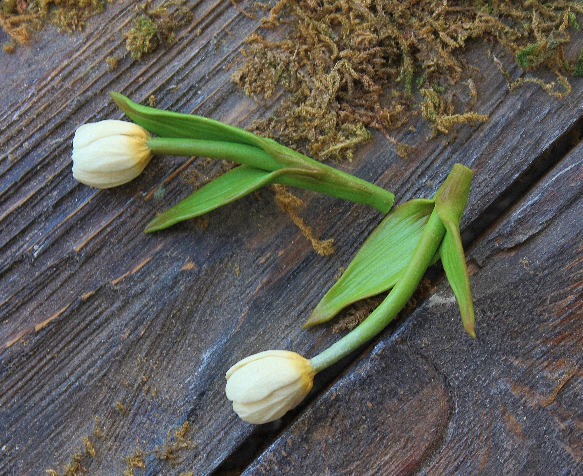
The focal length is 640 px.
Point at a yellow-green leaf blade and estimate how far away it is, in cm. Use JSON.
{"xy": [377, 260], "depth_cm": 17.2}
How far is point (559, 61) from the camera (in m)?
0.17
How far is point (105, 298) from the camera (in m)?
0.18
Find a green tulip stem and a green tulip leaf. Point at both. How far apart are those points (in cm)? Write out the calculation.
Green tulip stem: pixel (292, 177), depth: about 16.7 cm
Green tulip leaf: pixel (453, 242), depth: about 15.4 cm
Gap across the image: about 4.2 cm
Depth gap = 16.7 - 15.4 = 1.3 cm
Straight-line distance = sqrt(gap across the image^2 + depth gap^2) = sqrt(4.2^2 + 1.3^2) = 4.4 cm
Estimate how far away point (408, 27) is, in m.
0.18
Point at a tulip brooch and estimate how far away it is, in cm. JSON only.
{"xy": [213, 141], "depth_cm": 16.9}
